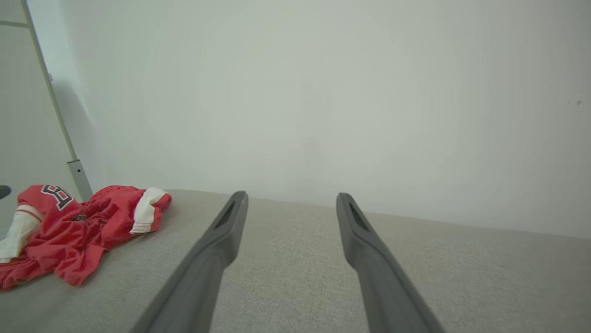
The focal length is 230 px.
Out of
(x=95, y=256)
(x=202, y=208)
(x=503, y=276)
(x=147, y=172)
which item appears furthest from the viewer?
(x=147, y=172)

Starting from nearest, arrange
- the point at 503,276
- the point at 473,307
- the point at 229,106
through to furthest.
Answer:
the point at 473,307, the point at 503,276, the point at 229,106

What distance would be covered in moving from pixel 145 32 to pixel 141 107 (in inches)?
9.80

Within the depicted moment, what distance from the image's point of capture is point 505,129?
1.490 feet

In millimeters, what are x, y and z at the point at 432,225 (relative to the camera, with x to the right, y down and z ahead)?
(223, 68, 367)

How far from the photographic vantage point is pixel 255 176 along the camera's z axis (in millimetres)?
731

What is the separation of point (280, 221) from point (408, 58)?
0.434 meters

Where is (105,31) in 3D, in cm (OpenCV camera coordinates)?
(-66.1, -52.8, 75.6)

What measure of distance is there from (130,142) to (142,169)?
0.116 meters

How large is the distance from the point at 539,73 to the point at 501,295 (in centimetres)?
44.1

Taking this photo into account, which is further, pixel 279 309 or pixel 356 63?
pixel 356 63

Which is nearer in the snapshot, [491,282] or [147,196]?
[491,282]

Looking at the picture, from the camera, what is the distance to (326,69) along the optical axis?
54.7cm

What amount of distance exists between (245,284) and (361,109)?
0.464 metres

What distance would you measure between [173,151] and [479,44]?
0.910 m

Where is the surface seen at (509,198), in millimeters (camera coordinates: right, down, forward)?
(474, 33, 492)

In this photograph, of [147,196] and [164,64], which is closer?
[147,196]

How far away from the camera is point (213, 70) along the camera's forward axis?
65.9 centimetres

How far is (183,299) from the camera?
64mm

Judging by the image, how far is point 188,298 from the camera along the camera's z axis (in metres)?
0.065

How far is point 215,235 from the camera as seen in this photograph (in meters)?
0.086

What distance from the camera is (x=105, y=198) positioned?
0.372 meters

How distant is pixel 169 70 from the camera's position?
717mm
